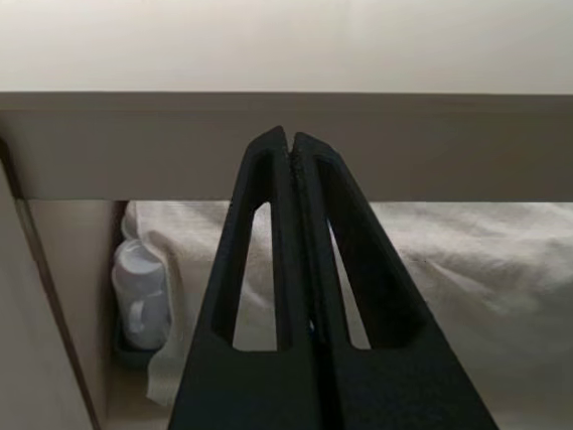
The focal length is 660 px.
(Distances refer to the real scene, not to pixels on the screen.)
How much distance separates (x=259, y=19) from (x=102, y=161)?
0.491ft

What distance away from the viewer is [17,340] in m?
0.594

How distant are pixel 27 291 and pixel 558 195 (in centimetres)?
41.8

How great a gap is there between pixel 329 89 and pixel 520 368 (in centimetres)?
51.4

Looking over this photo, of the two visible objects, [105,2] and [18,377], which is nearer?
[105,2]

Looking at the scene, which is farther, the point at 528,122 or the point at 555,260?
the point at 555,260

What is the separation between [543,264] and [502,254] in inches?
1.72

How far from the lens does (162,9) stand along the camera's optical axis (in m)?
0.472

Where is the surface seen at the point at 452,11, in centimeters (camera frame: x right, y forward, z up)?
(11.9, 48.3, 14.8)

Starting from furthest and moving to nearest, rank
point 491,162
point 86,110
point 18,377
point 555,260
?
point 555,260 → point 18,377 → point 491,162 → point 86,110

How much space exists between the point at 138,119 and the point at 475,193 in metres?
0.239

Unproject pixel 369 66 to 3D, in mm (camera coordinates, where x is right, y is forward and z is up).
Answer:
(52, 427, 95)

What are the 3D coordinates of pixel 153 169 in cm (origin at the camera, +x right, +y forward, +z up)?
(-9.3, 45.3, 3.2)

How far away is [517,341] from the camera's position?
77.3cm

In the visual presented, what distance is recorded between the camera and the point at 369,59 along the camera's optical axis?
433mm

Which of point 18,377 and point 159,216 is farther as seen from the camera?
point 159,216

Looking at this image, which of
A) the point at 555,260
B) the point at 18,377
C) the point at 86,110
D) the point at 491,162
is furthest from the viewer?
the point at 555,260

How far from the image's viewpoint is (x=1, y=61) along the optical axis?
0.417 m

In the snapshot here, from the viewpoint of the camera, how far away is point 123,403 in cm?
79.6

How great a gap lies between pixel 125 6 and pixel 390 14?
0.193m

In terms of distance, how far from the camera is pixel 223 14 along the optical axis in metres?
0.469

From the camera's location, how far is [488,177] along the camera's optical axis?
18.34 inches

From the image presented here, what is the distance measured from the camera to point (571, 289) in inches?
29.44
